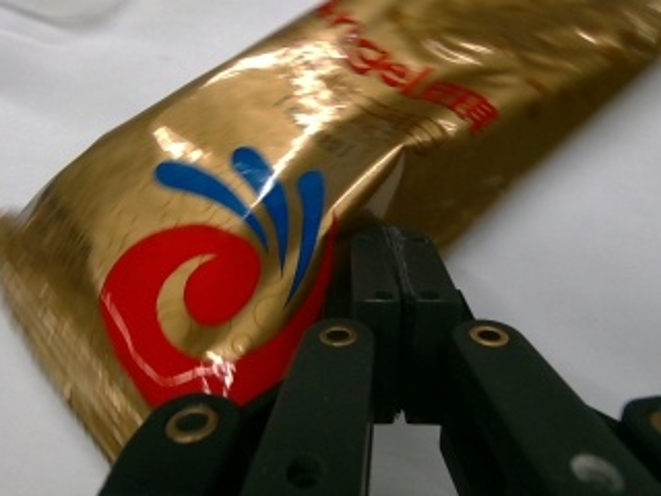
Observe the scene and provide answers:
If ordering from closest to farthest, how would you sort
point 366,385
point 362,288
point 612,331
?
point 366,385 < point 362,288 < point 612,331

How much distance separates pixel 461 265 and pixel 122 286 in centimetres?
7.4

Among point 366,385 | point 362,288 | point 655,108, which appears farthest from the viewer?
point 655,108

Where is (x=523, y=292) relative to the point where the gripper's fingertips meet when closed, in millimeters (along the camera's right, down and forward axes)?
(38, 5, 6)

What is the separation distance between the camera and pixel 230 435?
56mm

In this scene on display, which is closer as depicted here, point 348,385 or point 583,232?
point 348,385

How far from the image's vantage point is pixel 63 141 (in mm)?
146

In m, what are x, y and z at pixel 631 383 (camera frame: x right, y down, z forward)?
(0.073, 0.033, 0.106)

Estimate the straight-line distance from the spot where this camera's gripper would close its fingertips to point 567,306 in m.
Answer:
0.050

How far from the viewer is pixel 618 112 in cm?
13.7

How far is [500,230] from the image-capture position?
0.114 metres

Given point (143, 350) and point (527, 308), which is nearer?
point (143, 350)

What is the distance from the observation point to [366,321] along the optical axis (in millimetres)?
79

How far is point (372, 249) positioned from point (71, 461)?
0.087m

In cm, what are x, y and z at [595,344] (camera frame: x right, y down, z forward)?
(6.7, 2.4, 11.0)

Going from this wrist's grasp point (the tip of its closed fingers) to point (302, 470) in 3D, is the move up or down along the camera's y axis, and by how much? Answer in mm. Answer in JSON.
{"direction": "down", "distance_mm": 18}

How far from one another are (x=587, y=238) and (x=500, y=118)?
0.043 m

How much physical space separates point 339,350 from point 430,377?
0.069 feet

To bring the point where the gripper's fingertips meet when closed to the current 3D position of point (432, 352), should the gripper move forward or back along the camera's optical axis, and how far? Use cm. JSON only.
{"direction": "back", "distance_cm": 3.4}

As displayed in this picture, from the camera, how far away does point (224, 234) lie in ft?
0.302

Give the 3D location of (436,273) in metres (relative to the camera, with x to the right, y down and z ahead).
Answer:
(0.020, 0.005, 0.084)

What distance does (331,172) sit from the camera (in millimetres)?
94

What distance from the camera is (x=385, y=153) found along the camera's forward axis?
0.095 meters

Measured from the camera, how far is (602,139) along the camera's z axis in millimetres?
134

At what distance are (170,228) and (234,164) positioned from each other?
1.9 cm
